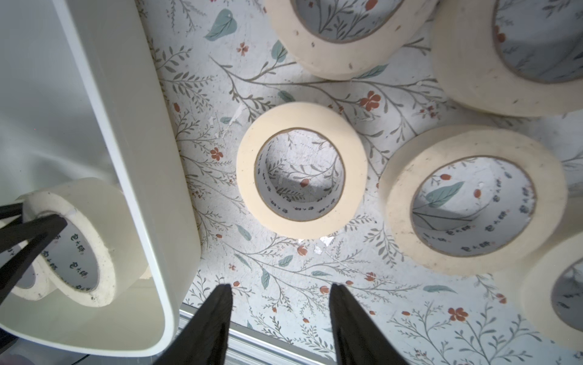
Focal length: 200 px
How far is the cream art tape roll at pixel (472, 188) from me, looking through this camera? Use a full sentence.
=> Relative to the camera, the cream art tape roll at pixel (472, 188) sits at a depth of 18.6 cm.
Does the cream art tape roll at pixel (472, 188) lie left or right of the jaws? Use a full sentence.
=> In the photo, the cream art tape roll at pixel (472, 188) is found to the right of the gripper.
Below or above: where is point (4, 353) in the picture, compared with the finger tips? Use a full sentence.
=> Point (4, 353) appears below the finger tips in the picture.
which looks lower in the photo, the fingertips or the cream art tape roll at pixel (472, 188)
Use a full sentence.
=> The fingertips are lower in the photo.
